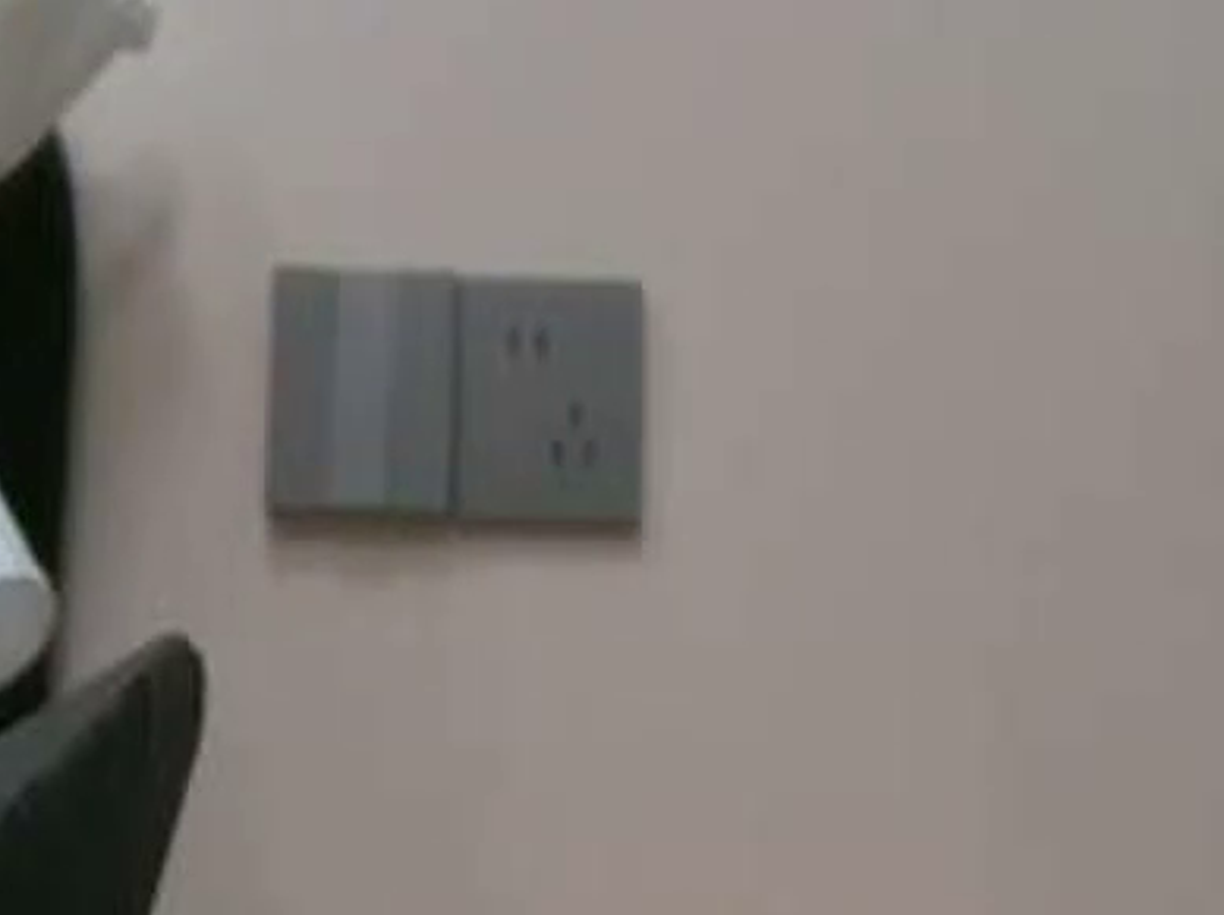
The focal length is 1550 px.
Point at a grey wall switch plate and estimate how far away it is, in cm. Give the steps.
Position in the image: (542, 347)
Endpoints: (458, 400), (644, 404)
Span in the image = √((644 − 458)² + (404 − 400)²) = 186 px
Physical span ≈ 8.8 cm
Depth = focal length × physical span / span in the image = 1550 × 8.8 / 186 = 73.3 cm
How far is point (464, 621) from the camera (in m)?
0.722
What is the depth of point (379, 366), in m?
0.732
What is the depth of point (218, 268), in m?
0.740
